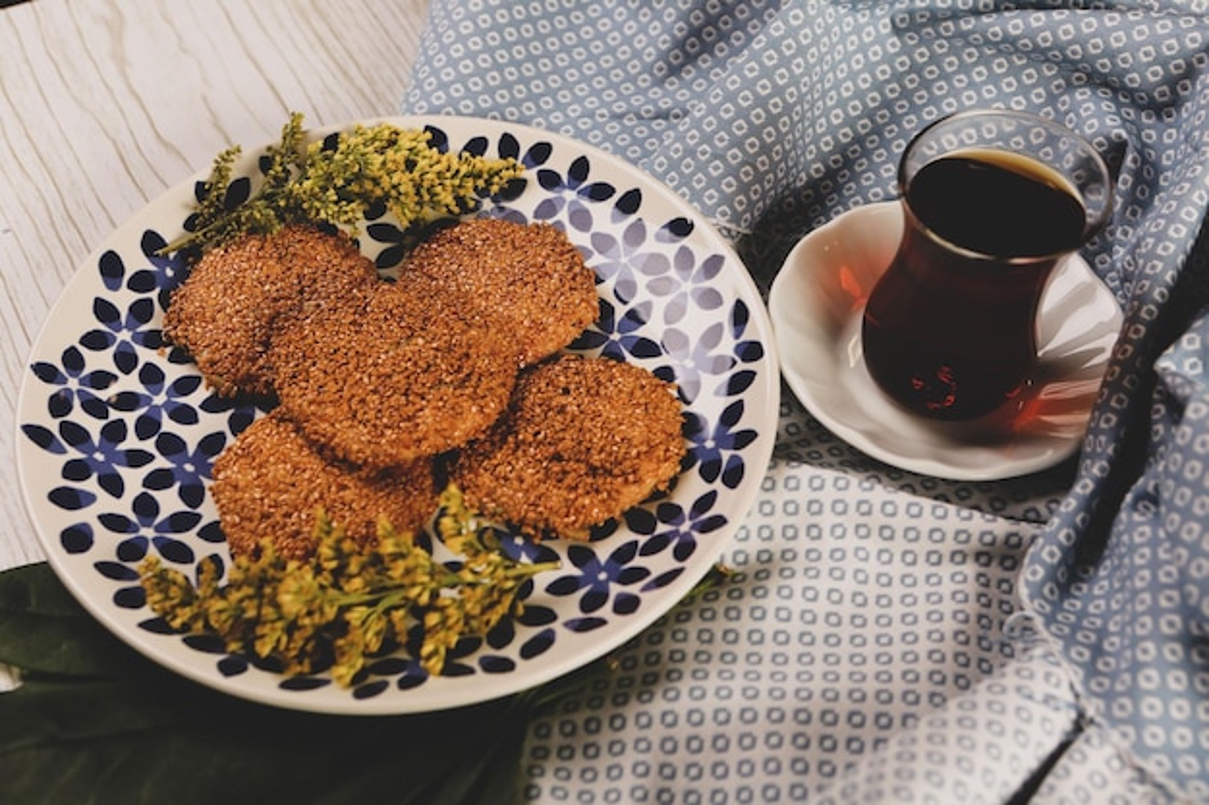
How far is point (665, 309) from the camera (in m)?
0.63
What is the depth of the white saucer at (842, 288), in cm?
66.5
